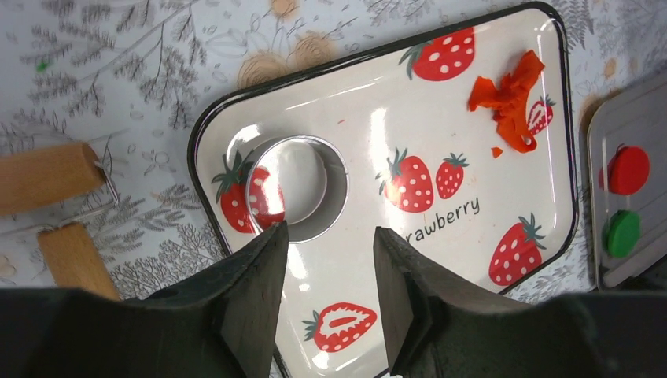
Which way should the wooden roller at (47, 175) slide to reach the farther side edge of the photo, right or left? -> right
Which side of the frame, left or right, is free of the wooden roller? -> right
